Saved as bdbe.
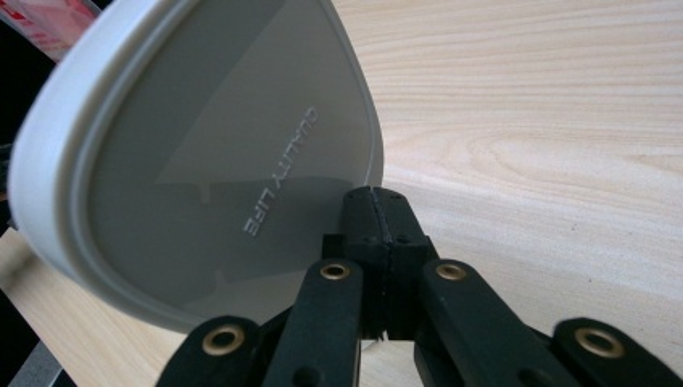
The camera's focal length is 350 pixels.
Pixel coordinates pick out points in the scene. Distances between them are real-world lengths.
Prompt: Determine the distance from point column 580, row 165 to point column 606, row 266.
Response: roughly 2.3in

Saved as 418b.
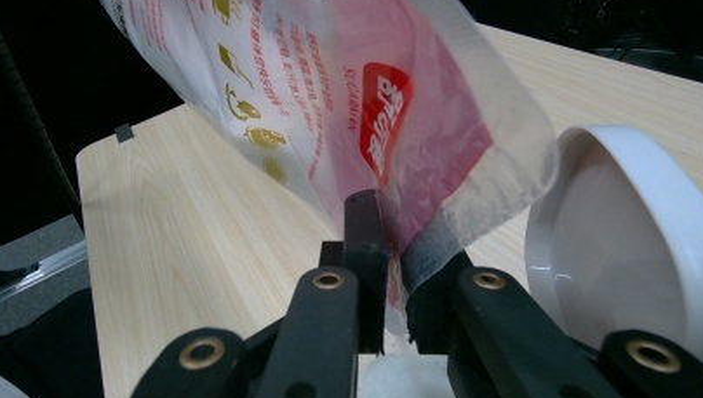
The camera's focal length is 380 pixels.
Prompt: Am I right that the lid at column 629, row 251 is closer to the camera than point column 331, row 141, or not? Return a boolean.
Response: true

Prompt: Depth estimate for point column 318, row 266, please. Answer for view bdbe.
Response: roughly 2.9in

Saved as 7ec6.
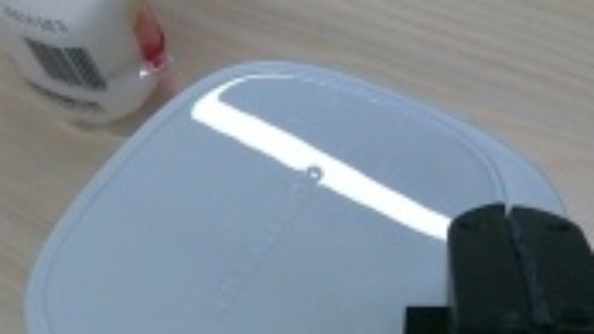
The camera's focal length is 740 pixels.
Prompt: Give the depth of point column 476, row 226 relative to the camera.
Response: roughly 4.5in

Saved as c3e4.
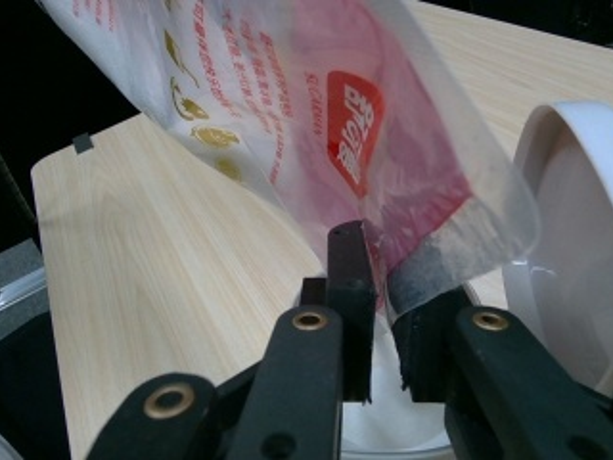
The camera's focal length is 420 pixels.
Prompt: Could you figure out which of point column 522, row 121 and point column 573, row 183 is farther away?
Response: point column 522, row 121

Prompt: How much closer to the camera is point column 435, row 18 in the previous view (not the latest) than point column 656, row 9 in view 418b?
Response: 46.5in

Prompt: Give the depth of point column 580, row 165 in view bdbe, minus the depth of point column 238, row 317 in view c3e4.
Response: -4.4in

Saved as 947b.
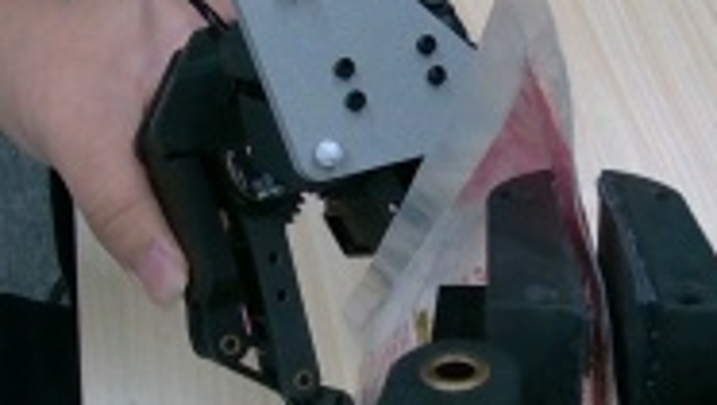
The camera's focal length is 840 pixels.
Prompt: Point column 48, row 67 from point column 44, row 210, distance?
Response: roughly 37.1in

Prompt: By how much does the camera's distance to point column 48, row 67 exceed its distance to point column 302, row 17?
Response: roughly 3.2in

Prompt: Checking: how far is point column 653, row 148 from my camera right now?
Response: roughly 17.0in

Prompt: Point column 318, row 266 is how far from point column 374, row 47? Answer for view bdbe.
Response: roughly 11.6in

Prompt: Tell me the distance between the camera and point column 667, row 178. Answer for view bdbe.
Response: roughly 6.6in

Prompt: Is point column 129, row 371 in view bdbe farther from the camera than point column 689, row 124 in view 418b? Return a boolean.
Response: false

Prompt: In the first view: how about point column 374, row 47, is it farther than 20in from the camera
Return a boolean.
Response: false

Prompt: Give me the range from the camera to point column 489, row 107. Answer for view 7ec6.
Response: roughly 11.0in

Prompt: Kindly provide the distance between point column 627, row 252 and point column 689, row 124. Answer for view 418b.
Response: roughly 14.1in

